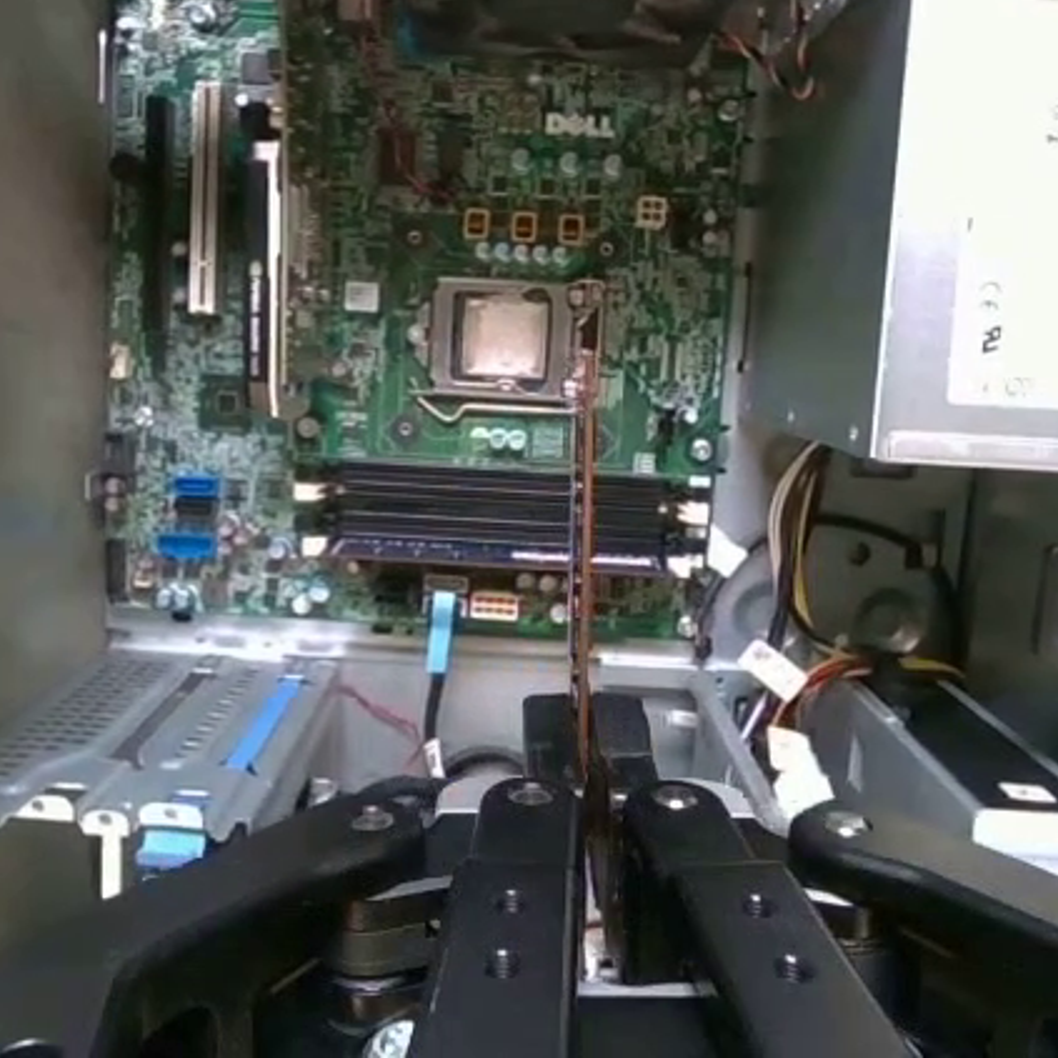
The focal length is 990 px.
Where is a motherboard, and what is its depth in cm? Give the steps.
Location: (371, 231)
Endpoints: (110, 285), (727, 324)
Size in pixels = √((727 - 110)² + (324 - 285)²) = 618 px
Actual size ≈ 24.3 cm
Depth = focal length × actual size / size in pixels = 990 × 24.3 / 618 = 38.9 cm
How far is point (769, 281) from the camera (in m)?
0.367
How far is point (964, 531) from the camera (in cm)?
40.8
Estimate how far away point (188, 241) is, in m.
0.380
